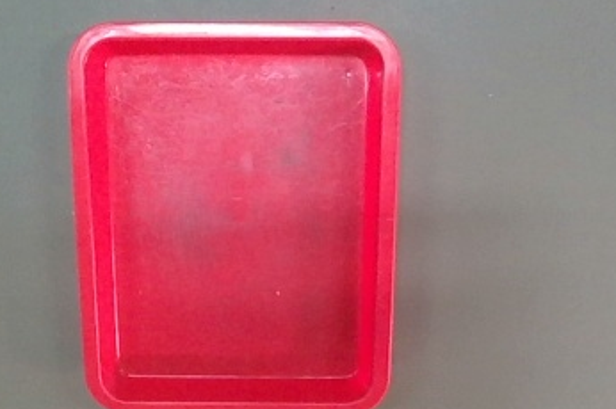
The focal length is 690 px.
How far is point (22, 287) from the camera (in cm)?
61.3
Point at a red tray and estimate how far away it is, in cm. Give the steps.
Position in the image: (234, 217)
Endpoints: (75, 220), (397, 220)
Size in pixels = 397 - 75 = 322 px
Actual size ≈ 26.7 cm
Distance = focal length × actual size / size in pixels = 690 × 26.7 / 322 = 57.2 cm
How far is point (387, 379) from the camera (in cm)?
60.2
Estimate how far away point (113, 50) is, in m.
0.56
